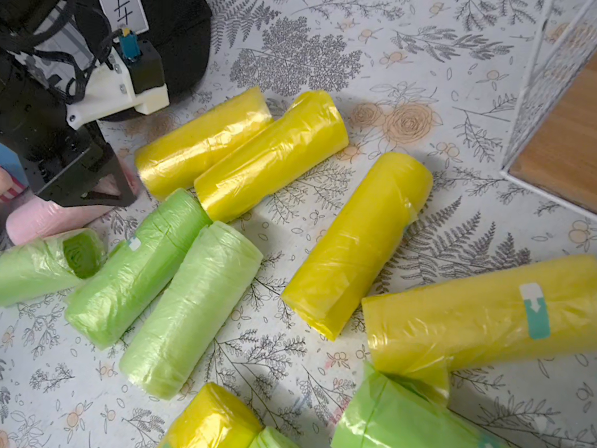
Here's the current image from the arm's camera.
The labelled yellow roll at column 326, row 290 — depth (millimeters)? Reply in plain English. The labelled yellow roll at column 326, row 290 sits about 257 mm away.
How far does the labelled yellow roll at column 326, row 290 extend at its longest (millimeters)? Reply in plain English. close to 131 mm
Set the gripper width for the labelled yellow roll at column 326, row 290: how wide is it (millimeters)? Reply in plain English. About 45 mm.
Estimate the labelled green roll at column 220, row 266's real width, not how big it looks in the image. In millimeters, please. Reply in plain English. About 49 mm.
